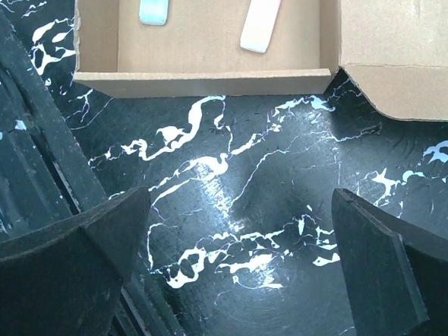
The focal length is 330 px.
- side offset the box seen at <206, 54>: Left by 3.2 centimeters.
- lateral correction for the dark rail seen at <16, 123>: Left.
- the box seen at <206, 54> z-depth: 28.3 centimeters.
